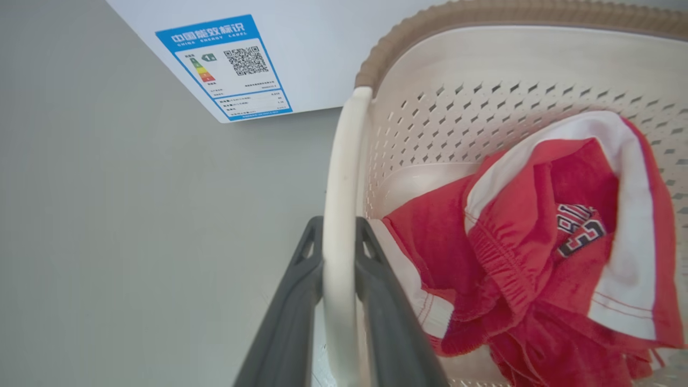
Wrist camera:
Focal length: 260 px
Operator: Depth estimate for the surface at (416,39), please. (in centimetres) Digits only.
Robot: 12.9
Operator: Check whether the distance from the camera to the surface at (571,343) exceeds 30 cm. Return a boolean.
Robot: false
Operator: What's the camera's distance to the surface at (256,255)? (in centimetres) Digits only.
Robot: 25.9
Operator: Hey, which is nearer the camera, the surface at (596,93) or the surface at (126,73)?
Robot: surface at (596,93)
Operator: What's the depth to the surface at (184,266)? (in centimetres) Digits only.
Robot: 26.4
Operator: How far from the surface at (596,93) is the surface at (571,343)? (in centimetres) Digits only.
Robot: 15.8
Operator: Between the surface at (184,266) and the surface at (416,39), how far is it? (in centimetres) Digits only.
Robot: 28.5
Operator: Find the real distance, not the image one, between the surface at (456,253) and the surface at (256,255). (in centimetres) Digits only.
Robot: 18.2
